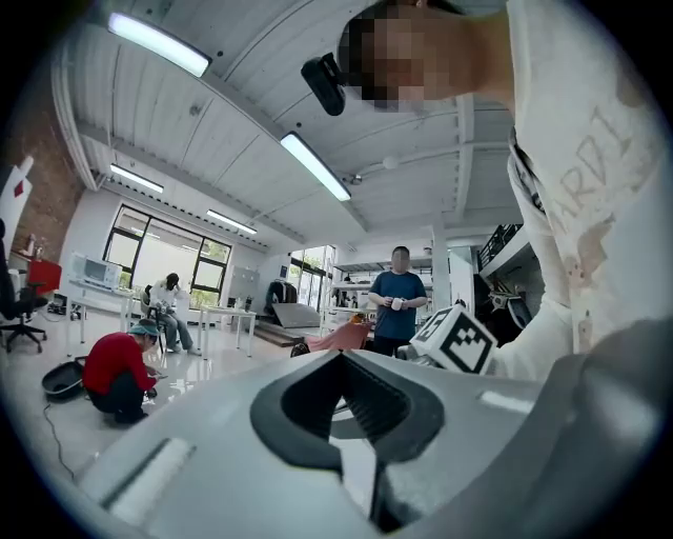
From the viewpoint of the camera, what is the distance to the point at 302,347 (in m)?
2.09

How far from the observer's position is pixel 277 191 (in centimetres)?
255.9

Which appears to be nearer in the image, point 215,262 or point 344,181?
point 344,181

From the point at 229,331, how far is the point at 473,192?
6.04 meters

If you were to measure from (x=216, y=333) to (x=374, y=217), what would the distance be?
453.4 cm

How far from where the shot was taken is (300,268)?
20.371 ft

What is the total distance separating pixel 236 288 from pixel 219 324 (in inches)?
43.67

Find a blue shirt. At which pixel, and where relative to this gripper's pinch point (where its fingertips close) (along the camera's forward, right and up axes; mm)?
(398, 318), offset (1473, 623, -454)

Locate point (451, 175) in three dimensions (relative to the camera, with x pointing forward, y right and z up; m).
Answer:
(1.767, 1.604, 1.353)

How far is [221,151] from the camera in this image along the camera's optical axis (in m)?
1.62

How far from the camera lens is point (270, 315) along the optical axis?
16.382 feet

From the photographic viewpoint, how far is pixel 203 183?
216.8 cm

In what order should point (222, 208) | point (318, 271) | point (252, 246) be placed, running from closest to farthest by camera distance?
point (222, 208) < point (252, 246) < point (318, 271)

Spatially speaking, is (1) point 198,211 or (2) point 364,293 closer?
(2) point 364,293

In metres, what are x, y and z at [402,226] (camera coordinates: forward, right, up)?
(3.015, 1.287, 0.884)

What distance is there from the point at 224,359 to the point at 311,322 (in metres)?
3.28

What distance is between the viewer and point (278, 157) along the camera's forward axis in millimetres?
1844

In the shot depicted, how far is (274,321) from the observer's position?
192.60 inches
